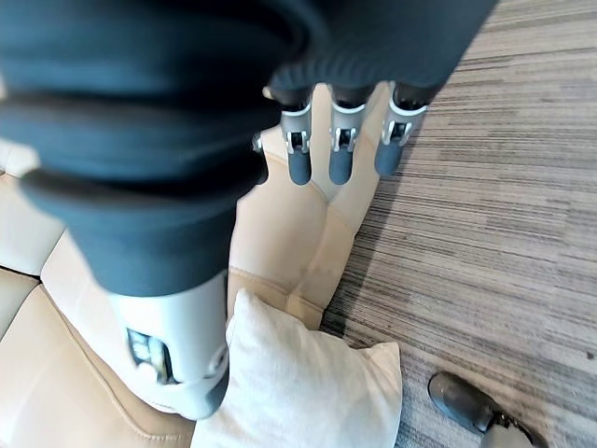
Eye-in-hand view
Q: distance from camera to point (x=380, y=231)?
(1) 725mm
(2) 449mm
A: 1
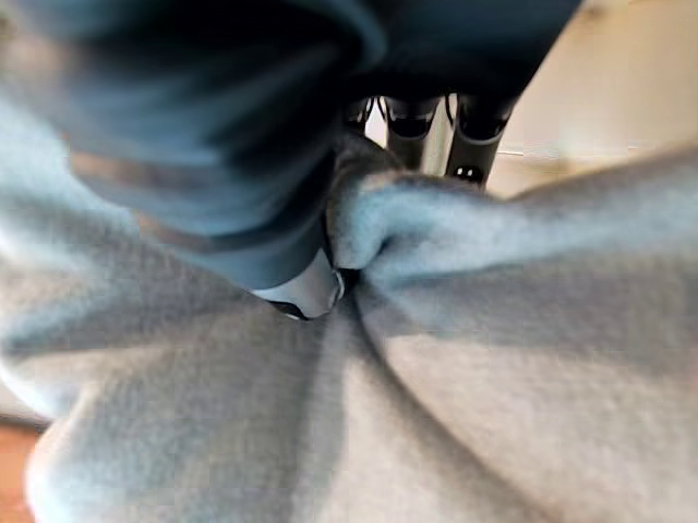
Q: distance from camera to point (x=474, y=463)?
(1) 170mm
(2) 324mm
(3) 616mm
(4) 90mm
A: 4
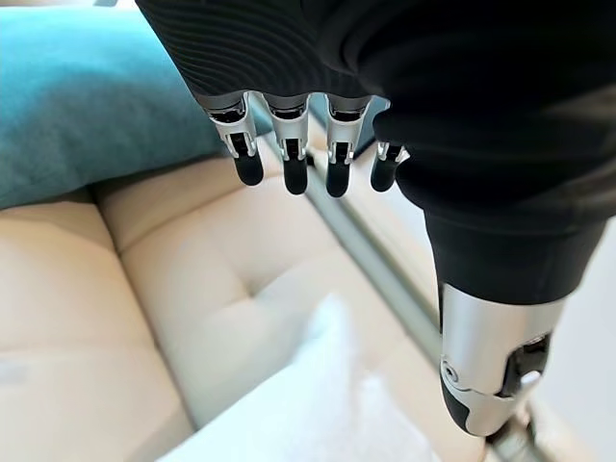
Q: distance from camera to point (x=69, y=405)?
(1) 315mm
(2) 162mm
A: 1
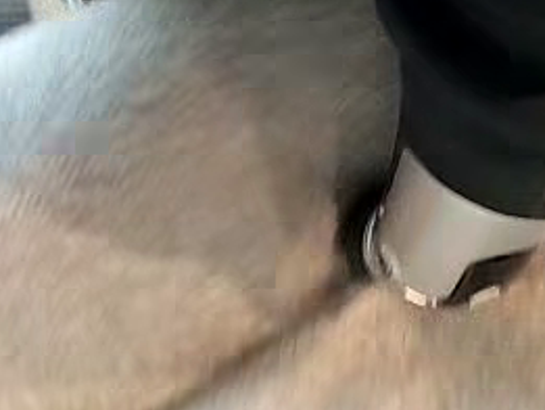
Q: distance from camera to point (x=351, y=291)?
(1) 9mm
(2) 44mm
(3) 97mm
(4) 20mm
A: 3
